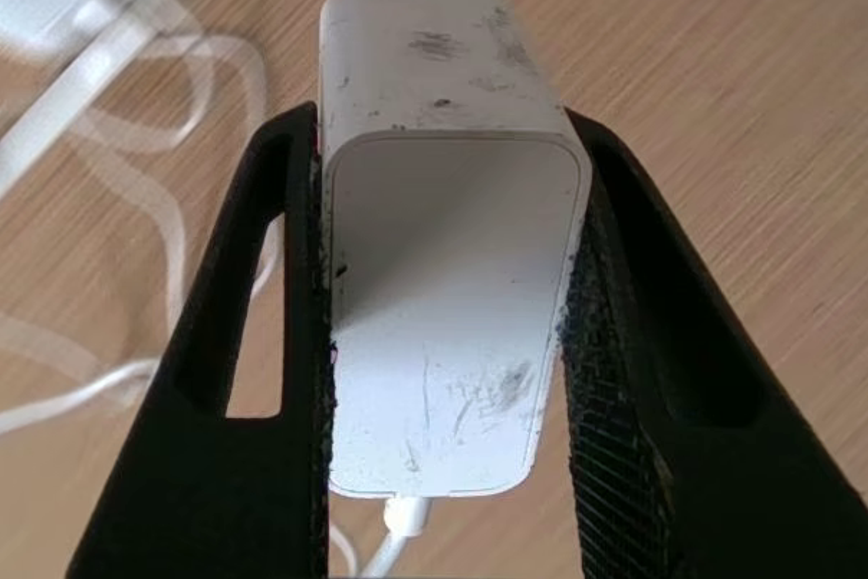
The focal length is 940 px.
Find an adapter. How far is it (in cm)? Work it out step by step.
Pixel: (447, 256)
Opposite edges: (325, 242), (580, 235)
Size in pixels = √((580 − 325)² + (242 − 235)²) = 255 px
Actual size ≈ 2.9 cm
Depth = focal length × actual size / size in pixels = 940 × 2.9 / 255 = 10.7 cm
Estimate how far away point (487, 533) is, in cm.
33.2
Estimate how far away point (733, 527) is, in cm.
7.1
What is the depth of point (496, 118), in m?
0.10
